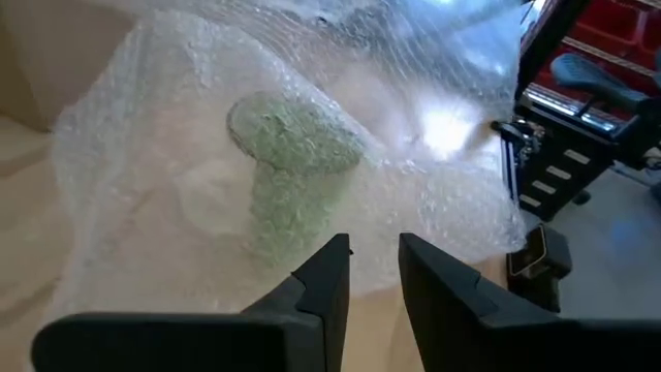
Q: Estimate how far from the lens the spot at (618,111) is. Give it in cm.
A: roughly 164.8 cm
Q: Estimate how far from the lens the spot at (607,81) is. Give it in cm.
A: roughly 176.4 cm
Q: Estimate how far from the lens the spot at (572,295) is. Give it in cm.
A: roughly 156.0 cm
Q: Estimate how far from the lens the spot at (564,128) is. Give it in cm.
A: roughly 64.8 cm
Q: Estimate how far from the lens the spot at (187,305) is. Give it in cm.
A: roughly 22.6 cm
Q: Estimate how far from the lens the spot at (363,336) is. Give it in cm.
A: roughly 24.6 cm
